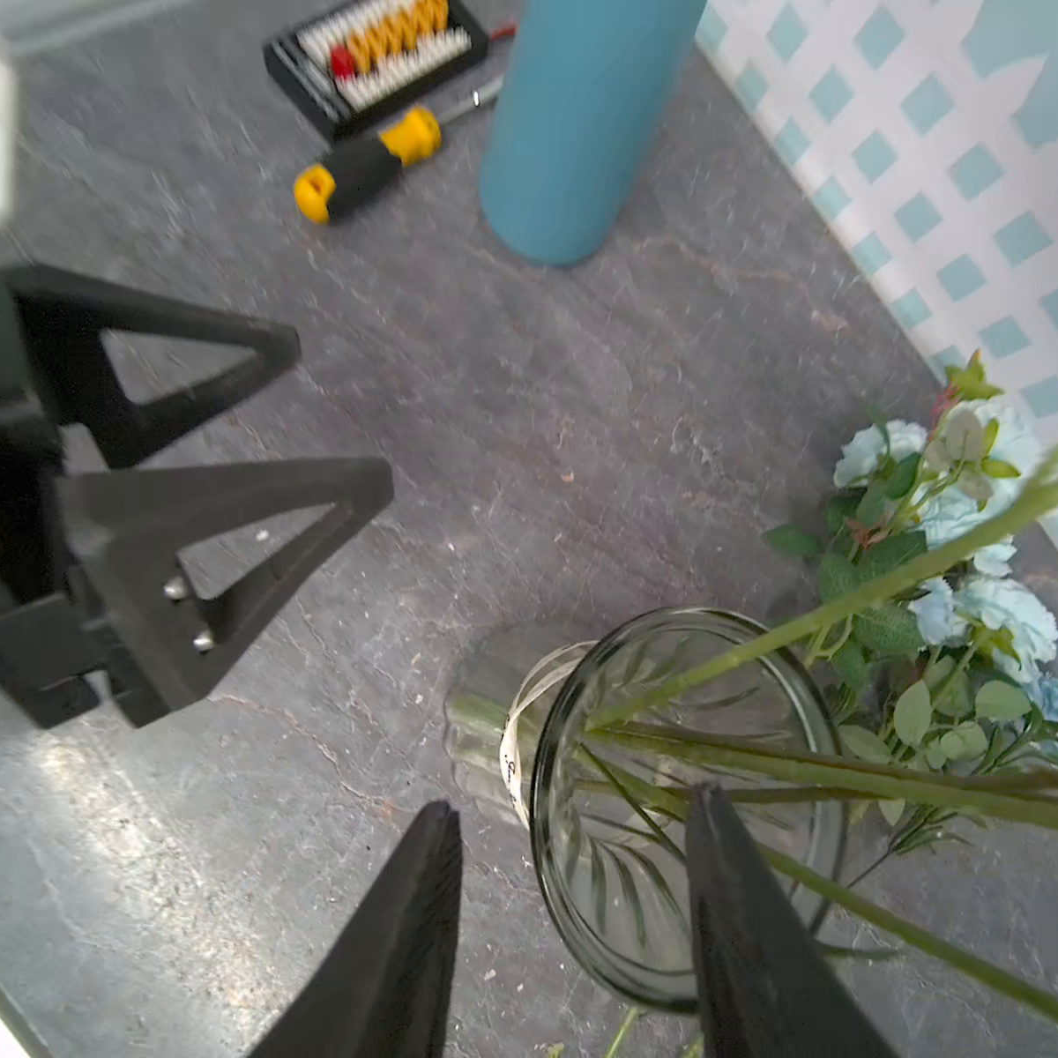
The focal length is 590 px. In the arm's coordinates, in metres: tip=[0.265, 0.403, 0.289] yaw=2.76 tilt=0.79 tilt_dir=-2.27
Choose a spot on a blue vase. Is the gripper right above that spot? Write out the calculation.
Blue vase: at (597, 53)
Going straight down, the gripper lands at: (423, 737)
Gap right in the image ≈ 0.046 m
Gap up in the image ≈ 0.301 m
Image right, in the arm's axes = (cos(yaw), sin(yaw)) = (cos(2.76), sin(2.76)) = (-0.928, 0.372)
Image up, in the arm's axes = (-sin(yaw), cos(yaw)) = (-0.372, -0.928)
Move = gap right × image right + gap up × image up = 0.046 × (-0.928, 0.372) + 0.301 × (-0.372, -0.928) = (-0.155, -0.262) m
Goal = tip + move = (0.265, 0.403) + (-0.155, -0.262) = (0.110, 0.141) m
Distance to move = √((-0.155)² + (-0.262)²) = 0.304 m
Lined up (within 0.02 m)? 0.304 ≥ 0.02, so no
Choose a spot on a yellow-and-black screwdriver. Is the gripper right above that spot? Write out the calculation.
Yellow-and-black screwdriver: at (361, 163)
Going straight down, the gripper lands at: (423, 737)
Gap right in the image ≈ -0.066 m
Gap up in the image ≈ 0.320 m
Image right, in the arm's axes = (cos(yaw), sin(yaw)) = (cos(2.76), sin(2.76)) = (-0.928, 0.372)
Image up, in the arm's axes = (-sin(yaw), cos(yaw)) = (-0.372, -0.928)
Move = gap right × image right + gap up × image up = -0.066 × (-0.928, 0.372) + 0.320 × (-0.372, -0.928) = (-0.058, -0.322) m
Goal = tip + move = (0.265, 0.403) + (-0.058, -0.322) = (0.207, 0.081) m
Distance to move = √((-0.058)² + (-0.322)²) = 0.327 m
Lined up (within 0.02 m)? 0.327 ≥ 0.02, so no
